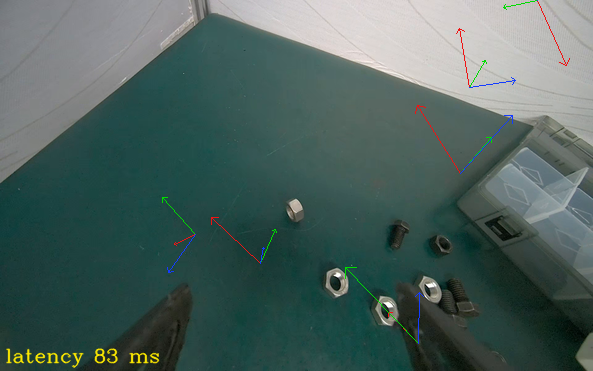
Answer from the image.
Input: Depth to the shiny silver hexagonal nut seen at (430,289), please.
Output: The camera is 22.5 cm from the shiny silver hexagonal nut seen at (430,289).
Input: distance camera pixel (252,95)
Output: 35.7 cm or so.
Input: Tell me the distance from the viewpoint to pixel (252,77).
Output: Maybe 38.3 cm.
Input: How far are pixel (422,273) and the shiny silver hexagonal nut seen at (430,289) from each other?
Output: Looks like 1.8 cm.
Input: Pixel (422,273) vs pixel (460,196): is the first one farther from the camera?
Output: Nope
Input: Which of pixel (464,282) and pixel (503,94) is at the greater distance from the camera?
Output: Pixel (503,94) is more distant.
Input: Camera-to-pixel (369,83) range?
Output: It's about 43.0 cm away.
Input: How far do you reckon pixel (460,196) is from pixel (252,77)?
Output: Roughly 39.1 cm in a straight line.
